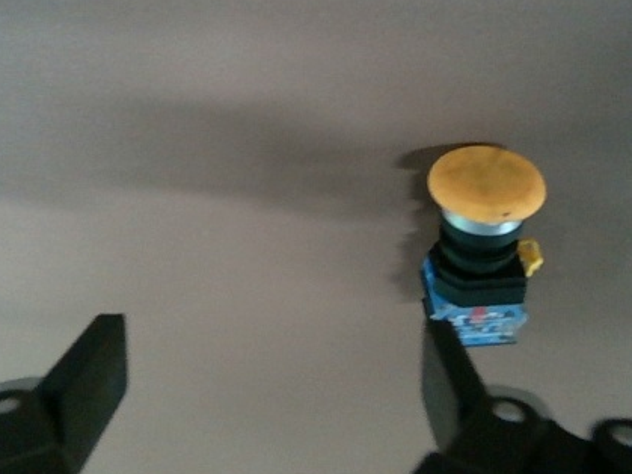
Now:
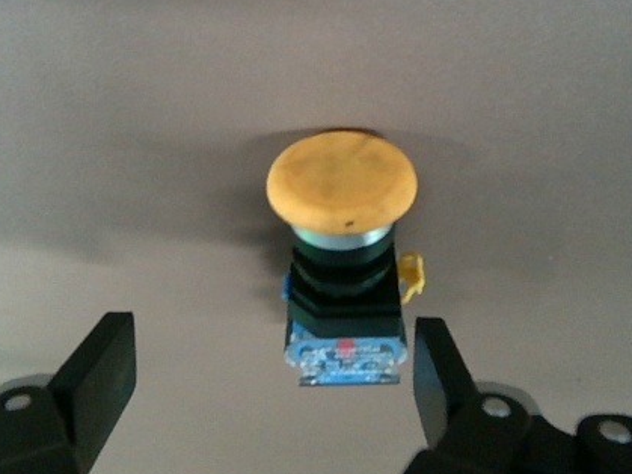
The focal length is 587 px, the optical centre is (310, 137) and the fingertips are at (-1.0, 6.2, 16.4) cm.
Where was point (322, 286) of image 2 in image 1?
[466, 264]
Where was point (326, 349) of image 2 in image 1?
[464, 316]
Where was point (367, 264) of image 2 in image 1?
[503, 247]
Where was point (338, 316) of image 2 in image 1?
[477, 288]
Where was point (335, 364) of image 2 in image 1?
[468, 328]
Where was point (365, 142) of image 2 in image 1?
[499, 154]
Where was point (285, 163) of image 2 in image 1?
[444, 170]
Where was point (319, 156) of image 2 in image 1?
[467, 164]
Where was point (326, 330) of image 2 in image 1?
[466, 300]
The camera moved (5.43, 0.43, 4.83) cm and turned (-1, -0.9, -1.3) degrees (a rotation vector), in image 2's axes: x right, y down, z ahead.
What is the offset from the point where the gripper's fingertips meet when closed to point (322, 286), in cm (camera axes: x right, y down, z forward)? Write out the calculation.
Match in image 1: (466, 264)
Lens distortion: small
Corrected for the turn = (466, 264) rotated by (1, 0.9, 1.3) degrees = (473, 257)
Shift in x = 473 − 322 = 151 px
Pixels from centre = 473 − 310 = 163 px
Depth = (focal length × move right − pixels from centre × move ahead) / shift = (587 × 5.43 − 163 × 4.83) / 151 = (3187.41 − 787.29) / 151 = 2400.12 / 151 = 15.9 cm
Right of the camera = (x − centre x) × depth / focal length = (322 − 310) × 15.9 / 587 = 0.3 cm
Down from the camera = (y − centre y) × depth / focal length = (286 − 137) × 15.9 / 587 = 4.0 cm
Offset = (right, down, depth) − fingertips = (0.3, 4.0, 15.9) − (-1.0, 6.2, 16.4) = (1.3, -2.2, -0.5) cm
If I closed now, would that point be between the fingertips? no
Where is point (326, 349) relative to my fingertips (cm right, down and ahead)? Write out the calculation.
Match in image 1: (464, 316)
Lens distortion: small
Corrected for the turn = (464, 316) rotated by (1, 0.9, 1.3) degrees = (469, 309)
Shift in x = 469 − 326 = 143 px
Pixels from centre = 469 − 310 = 159 px
Depth = (focal length × move right − pixels from centre × move ahead) / shift = (587 × 5.43 − 159 × 4.83) / 143 = (3187.41 − 767.97) / 143 = 2419.44 / 143 = 16.9 cm
Right of the camera = (x − centre x) × depth / focal length = (326 − 310) × 16.9 / 587 = 0.5 cm
Down from the camera = (y − centre y) × depth / focal length = (349 − 137) × 16.9 / 587 = 6.1 cm
Offset = (right, down, depth) − fingertips = (0.5, 6.1, 16.9) − (-1.0, 6.2, 16.4) = (1.5, -0.1, 0.5) cm
If I closed now, would that point be between the fingertips? yes
